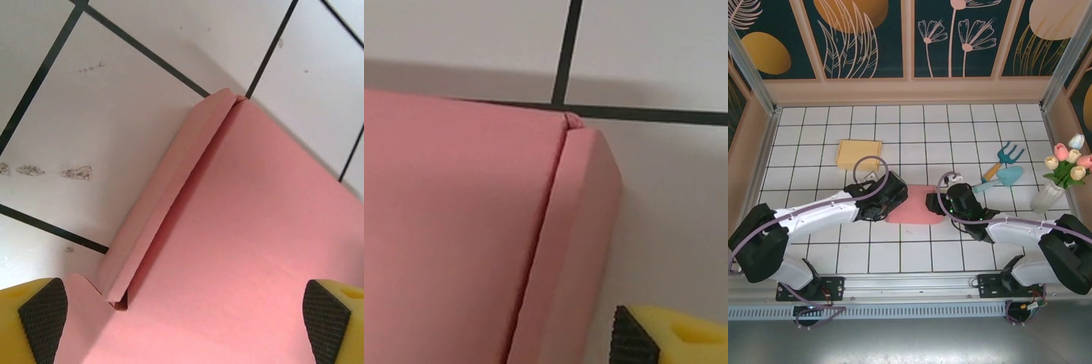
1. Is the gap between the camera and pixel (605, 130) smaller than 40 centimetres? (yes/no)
yes
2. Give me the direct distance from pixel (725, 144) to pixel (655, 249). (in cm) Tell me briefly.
About 3.2 centimetres.
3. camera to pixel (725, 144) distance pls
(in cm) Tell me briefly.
Depth: 15.8 centimetres.
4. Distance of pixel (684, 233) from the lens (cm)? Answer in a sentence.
It's 15.5 centimetres away.
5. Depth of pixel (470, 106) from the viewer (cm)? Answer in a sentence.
I'd say 13.6 centimetres.
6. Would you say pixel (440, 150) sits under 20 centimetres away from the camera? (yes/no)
yes
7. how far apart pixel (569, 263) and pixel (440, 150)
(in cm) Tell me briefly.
Approximately 3.9 centimetres.
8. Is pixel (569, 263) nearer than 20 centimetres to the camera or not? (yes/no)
yes
